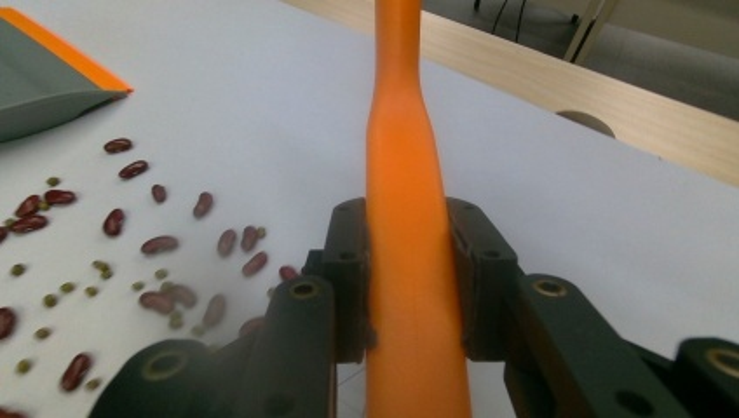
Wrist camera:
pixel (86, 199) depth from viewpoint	8.2 inches
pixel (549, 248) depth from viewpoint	7.7 inches
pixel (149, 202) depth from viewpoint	8.2 inches
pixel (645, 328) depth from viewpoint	6.8 inches
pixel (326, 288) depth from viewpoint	2.8 inches
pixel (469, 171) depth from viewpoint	8.9 inches
